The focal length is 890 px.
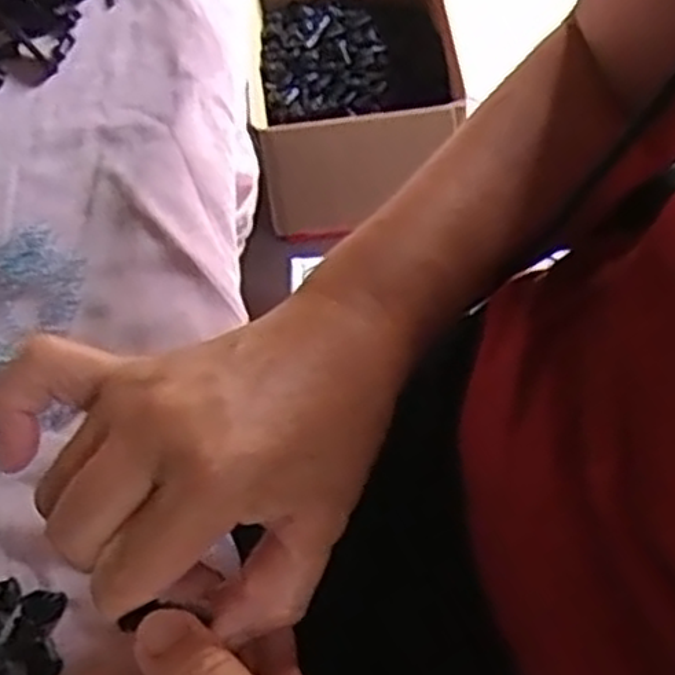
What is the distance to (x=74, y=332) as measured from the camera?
43.5 cm

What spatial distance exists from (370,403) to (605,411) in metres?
0.092

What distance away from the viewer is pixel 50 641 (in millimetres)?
346

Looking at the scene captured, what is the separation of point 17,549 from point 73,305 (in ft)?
0.402

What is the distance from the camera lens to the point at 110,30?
1.836ft

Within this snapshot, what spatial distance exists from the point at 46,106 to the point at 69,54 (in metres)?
0.046

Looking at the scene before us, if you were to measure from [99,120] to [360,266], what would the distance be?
0.783ft

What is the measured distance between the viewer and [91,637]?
34.2 centimetres

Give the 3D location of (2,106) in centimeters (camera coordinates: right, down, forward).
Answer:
(-18.3, -12.7, 53.7)

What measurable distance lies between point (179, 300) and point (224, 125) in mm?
134

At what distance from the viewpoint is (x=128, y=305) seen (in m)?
0.433

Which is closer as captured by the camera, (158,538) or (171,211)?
(158,538)

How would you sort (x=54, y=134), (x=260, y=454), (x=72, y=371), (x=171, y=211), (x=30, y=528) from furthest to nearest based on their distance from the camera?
1. (x=54, y=134)
2. (x=171, y=211)
3. (x=30, y=528)
4. (x=72, y=371)
5. (x=260, y=454)

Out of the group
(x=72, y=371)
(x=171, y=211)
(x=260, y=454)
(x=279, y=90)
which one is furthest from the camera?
(x=279, y=90)

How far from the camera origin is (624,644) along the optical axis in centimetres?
29.0

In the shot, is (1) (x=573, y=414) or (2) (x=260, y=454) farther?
(1) (x=573, y=414)

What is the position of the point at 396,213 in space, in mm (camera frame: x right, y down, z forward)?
(25, -49, 361)

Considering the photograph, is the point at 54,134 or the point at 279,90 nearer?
the point at 54,134

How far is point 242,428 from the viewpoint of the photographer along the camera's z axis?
0.911ft

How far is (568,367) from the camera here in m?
0.355

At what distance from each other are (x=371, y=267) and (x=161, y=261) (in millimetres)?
141

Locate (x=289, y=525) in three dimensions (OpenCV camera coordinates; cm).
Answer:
(-1.5, 6.1, 28.9)

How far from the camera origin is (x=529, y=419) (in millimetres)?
362
